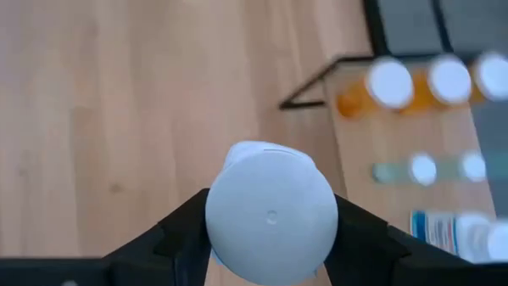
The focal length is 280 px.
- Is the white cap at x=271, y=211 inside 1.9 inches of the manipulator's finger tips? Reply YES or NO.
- YES.
